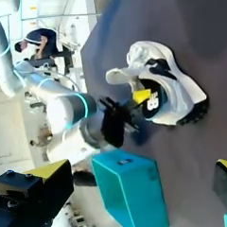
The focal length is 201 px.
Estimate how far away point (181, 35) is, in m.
0.468
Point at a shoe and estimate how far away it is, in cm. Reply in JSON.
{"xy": [160, 88], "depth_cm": 44.0}
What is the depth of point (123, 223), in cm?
69.2
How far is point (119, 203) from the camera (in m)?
0.878
